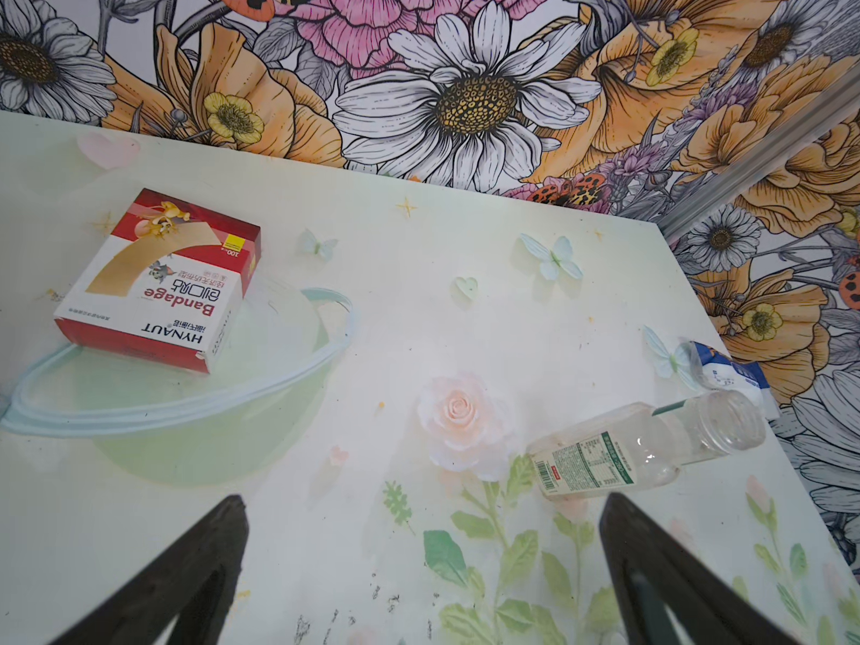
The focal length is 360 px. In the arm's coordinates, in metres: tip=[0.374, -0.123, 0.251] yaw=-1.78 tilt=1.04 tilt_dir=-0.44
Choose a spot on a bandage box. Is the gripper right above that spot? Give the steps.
Bandage box: pixel (151, 303)
Spot straight below the gripper: (316, 529)
Gap right in the picture: about -0.154 m
Gap up in the picture: about 0.145 m
Picture right, in the arm's axes = (cos(yaw), sin(yaw)) = (cos(-1.78), sin(-1.78)) = (-0.208, -0.978)
Picture up, in the arm's axes = (-sin(yaw), cos(yaw)) = (0.978, -0.208)
Move = gap right * picture right + gap up * picture up = -0.154 * (-0.208, -0.978) + 0.145 * (0.978, -0.208) = (0.174, 0.120) m
Target = tip + move = (0.374, -0.123) + (0.174, 0.120) = (0.548, -0.003) m
Length of the move = sqrt(0.174^2 + 0.120^2) = 0.211 m
Lined up (within 0.02 m)? 0.211 >= 0.02, so no
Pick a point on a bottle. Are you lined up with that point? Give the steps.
Bottle: pixel (624, 451)
Spot straight below the gripper: (316, 529)
Gap right in the picture: about 0.222 m
Gap up in the picture: about 0.052 m
Picture right, in the arm's axes = (cos(yaw), sin(yaw)) = (cos(-1.78), sin(-1.78)) = (-0.208, -0.978)
Picture up, in the arm's axes = (-sin(yaw), cos(yaw)) = (0.978, -0.208)
Move = gap right * picture right + gap up * picture up = 0.222 * (-0.208, -0.978) + 0.052 * (0.978, -0.208) = (0.005, -0.228) m
Target = tip + move = (0.374, -0.123) + (0.005, -0.228) = (0.379, -0.351) m
Length of the move = sqrt(0.005^2 + (-0.228)^2) = 0.228 m
Lined up (within 0.02 m)? 0.228 >= 0.02, so no
